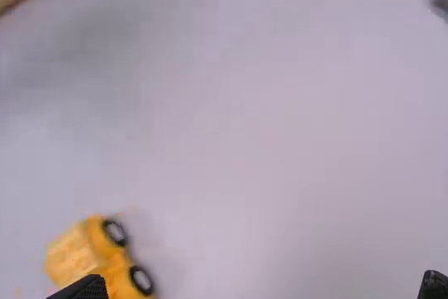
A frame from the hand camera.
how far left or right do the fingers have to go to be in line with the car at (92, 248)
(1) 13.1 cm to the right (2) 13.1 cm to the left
2
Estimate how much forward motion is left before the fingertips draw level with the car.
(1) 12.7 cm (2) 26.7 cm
1
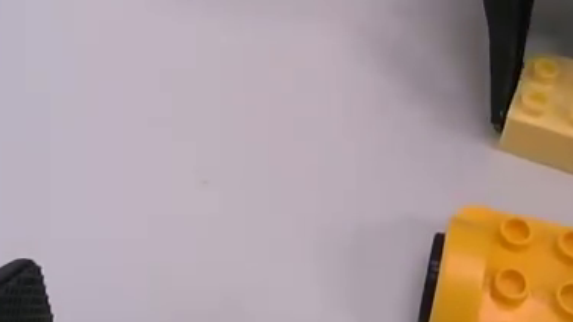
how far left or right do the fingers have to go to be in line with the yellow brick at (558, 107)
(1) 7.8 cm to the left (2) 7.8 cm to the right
2
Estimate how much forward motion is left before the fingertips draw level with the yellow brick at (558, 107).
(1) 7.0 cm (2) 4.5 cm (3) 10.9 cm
3
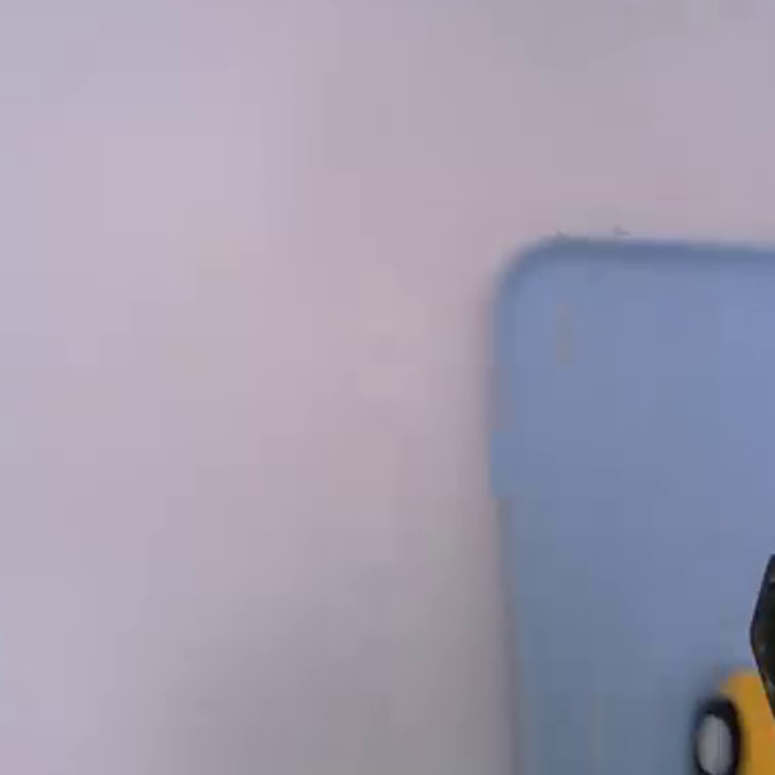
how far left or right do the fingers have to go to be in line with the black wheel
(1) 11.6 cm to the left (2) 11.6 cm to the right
2
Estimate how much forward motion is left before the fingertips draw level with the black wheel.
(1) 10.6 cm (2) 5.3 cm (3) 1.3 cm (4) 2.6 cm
1
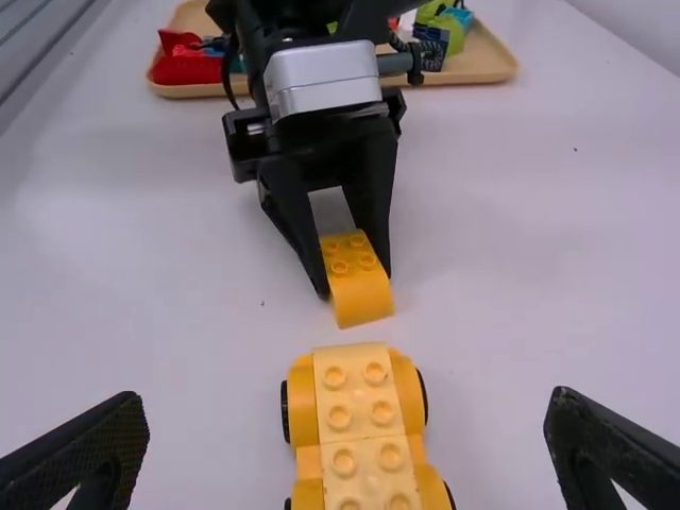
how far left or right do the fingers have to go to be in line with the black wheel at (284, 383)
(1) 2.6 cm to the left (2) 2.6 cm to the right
1
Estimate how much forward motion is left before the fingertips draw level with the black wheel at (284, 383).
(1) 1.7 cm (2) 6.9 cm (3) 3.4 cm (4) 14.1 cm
2
